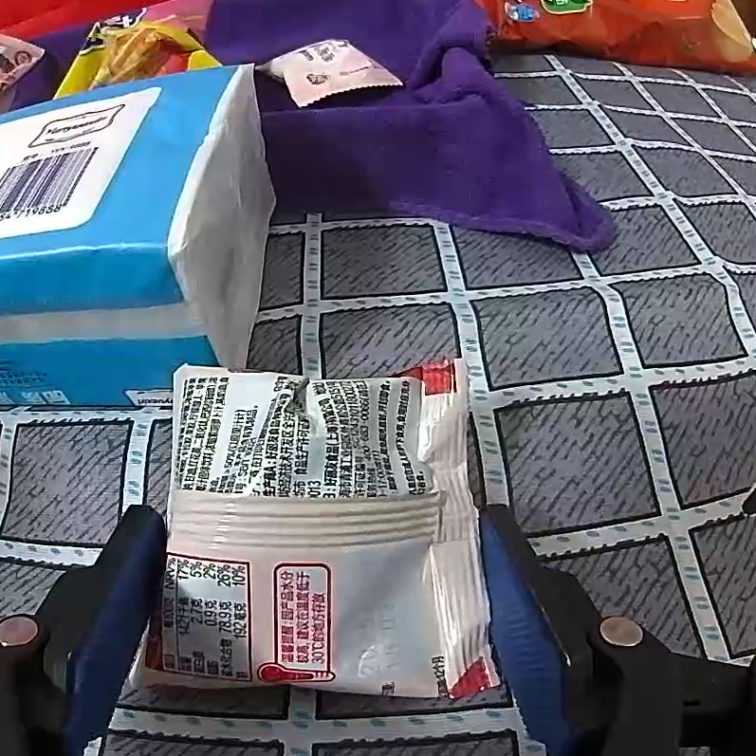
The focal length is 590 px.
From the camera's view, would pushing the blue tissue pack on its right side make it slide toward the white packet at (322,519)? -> no
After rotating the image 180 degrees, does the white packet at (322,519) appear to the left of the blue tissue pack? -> yes
